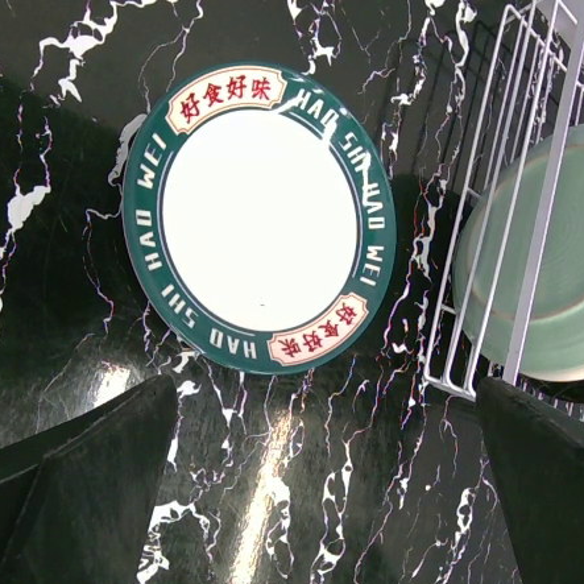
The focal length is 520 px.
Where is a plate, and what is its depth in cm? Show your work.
Pixel: (260, 218)
Edge pixels: (233, 64), (285, 372)
Apparent span = √((285 - 233)² + (372 - 64)²) = 312 px
True span ≈ 19.5 cm
Distance = focal length · true span / apparent span = 520 · 19.5 / 312 = 32.5 cm
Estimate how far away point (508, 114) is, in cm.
50.9
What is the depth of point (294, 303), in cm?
36.2
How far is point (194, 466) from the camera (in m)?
0.329
